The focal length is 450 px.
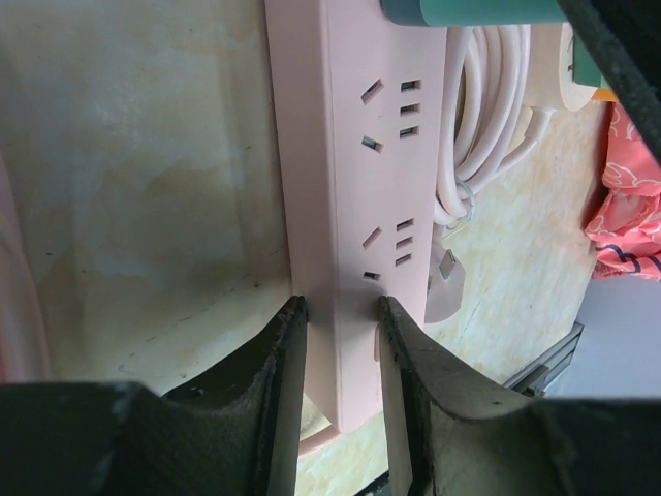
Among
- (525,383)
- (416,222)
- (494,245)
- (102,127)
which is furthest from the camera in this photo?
(525,383)

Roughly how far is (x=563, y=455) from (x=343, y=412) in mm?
134

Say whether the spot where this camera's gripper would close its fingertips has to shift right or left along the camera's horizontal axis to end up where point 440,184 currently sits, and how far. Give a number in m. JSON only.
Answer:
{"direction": "right", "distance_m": 0.037}

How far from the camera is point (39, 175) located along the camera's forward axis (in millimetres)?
91

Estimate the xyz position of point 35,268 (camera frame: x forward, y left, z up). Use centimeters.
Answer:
(9.6, 6.3, -0.4)

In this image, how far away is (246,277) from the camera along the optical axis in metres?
0.14

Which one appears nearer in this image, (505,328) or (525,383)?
(505,328)

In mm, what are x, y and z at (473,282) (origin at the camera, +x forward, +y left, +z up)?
(293, -95, -23)

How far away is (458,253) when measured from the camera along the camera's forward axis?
0.26 metres

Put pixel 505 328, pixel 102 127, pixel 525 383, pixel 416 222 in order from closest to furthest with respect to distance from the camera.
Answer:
pixel 102 127 → pixel 416 222 → pixel 505 328 → pixel 525 383

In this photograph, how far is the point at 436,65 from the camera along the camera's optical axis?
4.83 inches

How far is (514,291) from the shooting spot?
37.3cm

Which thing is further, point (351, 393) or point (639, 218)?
point (639, 218)

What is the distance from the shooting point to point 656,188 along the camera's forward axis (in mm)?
408

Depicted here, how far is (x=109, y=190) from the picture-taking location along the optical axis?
0.10 meters

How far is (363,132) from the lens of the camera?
0.380ft

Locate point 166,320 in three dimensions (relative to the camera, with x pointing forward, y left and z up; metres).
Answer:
(0.125, 0.046, -0.020)

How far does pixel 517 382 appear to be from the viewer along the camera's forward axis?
493mm

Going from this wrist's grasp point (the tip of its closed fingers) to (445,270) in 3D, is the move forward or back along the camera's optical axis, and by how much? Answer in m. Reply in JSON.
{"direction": "forward", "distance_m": 0.035}

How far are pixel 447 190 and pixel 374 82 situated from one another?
65 millimetres

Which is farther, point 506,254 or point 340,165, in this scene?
point 506,254

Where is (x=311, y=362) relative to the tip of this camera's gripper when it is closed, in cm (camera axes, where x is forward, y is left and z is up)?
(1.0, 1.1, -2.1)

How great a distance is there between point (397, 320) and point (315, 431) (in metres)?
0.11

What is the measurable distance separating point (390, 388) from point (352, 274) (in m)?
0.04

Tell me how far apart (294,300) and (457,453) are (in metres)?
0.09

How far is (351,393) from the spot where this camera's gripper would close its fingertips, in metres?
0.03
